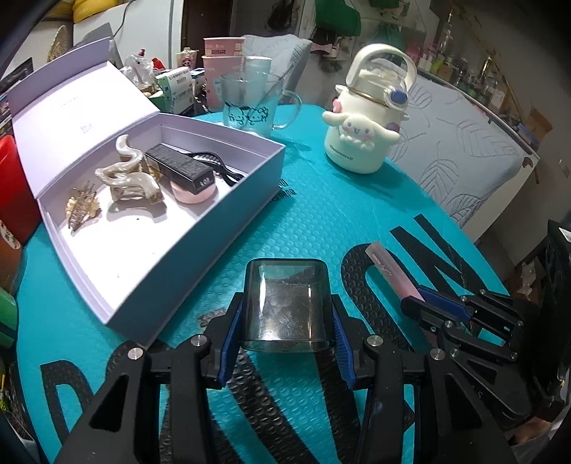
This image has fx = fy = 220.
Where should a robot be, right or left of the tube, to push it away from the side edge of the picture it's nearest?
right
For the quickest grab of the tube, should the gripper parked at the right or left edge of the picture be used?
right
